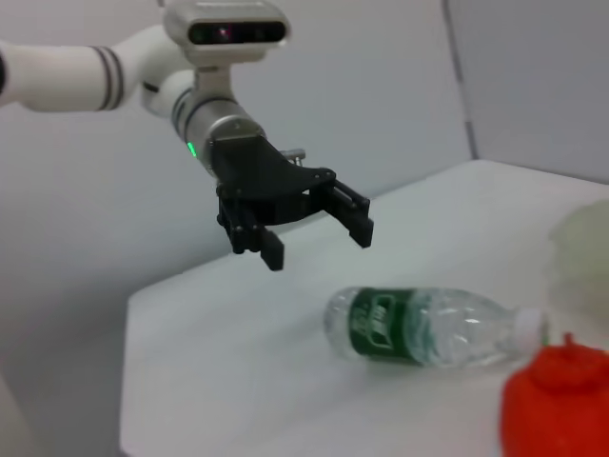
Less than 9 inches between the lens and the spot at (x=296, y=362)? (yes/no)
No
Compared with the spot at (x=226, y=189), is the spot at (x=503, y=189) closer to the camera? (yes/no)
No
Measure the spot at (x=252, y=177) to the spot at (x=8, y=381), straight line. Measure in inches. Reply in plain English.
26.1 inches or so.
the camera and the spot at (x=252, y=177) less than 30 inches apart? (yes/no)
Yes
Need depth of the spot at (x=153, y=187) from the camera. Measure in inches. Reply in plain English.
I'd say 33.7 inches.
